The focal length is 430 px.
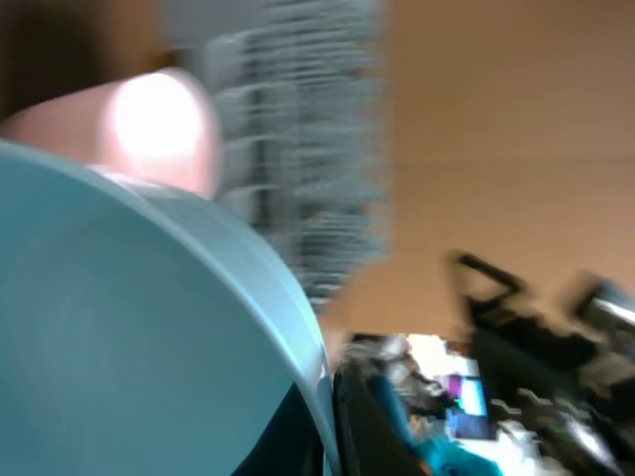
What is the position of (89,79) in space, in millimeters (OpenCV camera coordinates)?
(-148, -102, 278)

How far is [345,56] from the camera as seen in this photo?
0.669 m

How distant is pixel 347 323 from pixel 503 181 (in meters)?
0.454

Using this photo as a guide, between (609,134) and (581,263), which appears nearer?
(609,134)

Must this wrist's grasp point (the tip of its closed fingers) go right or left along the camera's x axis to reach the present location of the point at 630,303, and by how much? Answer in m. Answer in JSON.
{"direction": "right", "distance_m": 0.226}

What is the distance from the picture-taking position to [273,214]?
1.151 feet

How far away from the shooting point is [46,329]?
0.407 ft

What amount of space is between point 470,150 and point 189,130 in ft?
2.420

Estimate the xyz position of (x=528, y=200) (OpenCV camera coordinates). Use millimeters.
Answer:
(423, -76, 854)

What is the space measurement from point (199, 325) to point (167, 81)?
0.511 feet

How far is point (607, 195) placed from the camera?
806 millimetres

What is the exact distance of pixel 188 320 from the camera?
0.127 meters

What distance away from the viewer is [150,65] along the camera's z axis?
338 mm

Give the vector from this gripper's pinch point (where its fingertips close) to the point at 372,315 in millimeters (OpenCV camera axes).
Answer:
(129, 149, 918)

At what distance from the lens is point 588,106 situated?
78.4 centimetres

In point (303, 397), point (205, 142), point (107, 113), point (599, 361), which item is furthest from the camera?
point (599, 361)

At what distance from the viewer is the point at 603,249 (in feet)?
2.715

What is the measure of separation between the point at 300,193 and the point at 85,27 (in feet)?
1.219

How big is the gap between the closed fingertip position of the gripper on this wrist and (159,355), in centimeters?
6.0

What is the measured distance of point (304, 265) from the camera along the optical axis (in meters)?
0.637

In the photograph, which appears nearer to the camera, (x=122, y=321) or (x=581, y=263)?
(x=122, y=321)

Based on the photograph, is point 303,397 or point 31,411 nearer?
point 303,397

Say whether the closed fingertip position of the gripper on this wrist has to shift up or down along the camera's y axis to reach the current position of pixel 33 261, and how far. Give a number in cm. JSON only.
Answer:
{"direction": "up", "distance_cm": 2.8}

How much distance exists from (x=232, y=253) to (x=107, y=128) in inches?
5.63

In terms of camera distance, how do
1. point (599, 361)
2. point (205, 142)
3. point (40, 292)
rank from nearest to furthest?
1. point (40, 292)
2. point (205, 142)
3. point (599, 361)

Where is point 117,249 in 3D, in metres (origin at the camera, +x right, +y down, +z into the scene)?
(-0.055, 0.003, 0.118)

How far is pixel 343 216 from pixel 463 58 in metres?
0.404
